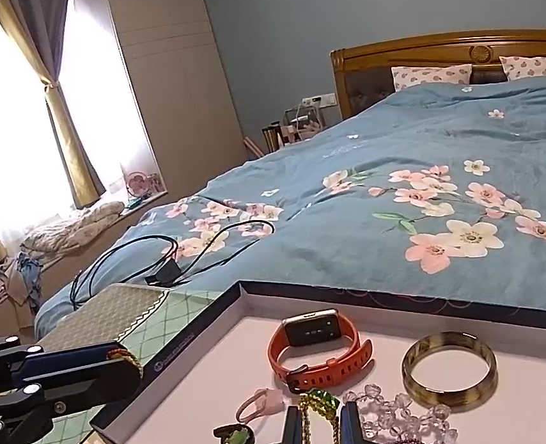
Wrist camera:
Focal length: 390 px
depth from camera for the surface at <390, 51>
2059 mm
Tell me how far into the scene the surface at <472, 328> sits, measured from the camera.
232 mm
From the viewpoint of this shot, is the surface at <372, 327> under 200 mm away? (Y/N)
N
From the camera's viewpoint, is the surface at <155, 199> closer in than the surface at <499, 286>? (Y/N)
N
